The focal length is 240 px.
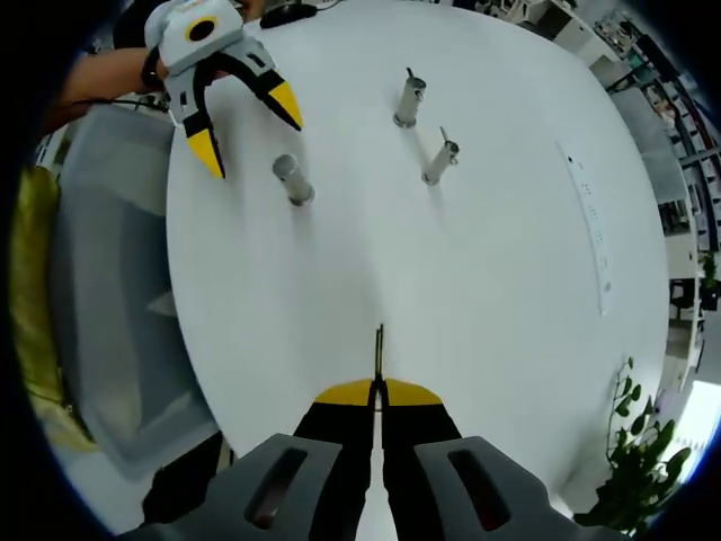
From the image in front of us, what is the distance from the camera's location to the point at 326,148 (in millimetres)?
222

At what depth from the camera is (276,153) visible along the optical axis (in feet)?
0.715

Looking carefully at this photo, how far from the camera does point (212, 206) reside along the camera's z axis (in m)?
0.210

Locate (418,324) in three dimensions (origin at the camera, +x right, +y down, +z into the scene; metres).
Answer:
(0.044, 0.046, 0.222)

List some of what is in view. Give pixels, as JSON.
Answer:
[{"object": "loose cotter pin", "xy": [380, 351]}]

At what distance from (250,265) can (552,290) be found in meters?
0.346

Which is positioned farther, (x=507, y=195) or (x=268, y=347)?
(x=507, y=195)

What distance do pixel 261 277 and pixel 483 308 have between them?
0.736ft

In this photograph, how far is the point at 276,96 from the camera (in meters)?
0.150

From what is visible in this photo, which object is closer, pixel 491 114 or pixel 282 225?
pixel 282 225

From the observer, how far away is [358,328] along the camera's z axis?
0.715 feet

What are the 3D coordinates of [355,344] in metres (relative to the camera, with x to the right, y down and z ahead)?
(-0.016, 0.064, 0.217)

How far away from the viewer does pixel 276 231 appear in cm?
21.5

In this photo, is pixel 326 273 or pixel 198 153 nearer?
pixel 198 153

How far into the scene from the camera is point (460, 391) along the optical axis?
0.733 feet

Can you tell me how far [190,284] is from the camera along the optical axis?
20.4 cm

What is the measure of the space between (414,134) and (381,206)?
9.8 cm

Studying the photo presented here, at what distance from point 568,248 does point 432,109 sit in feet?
0.834
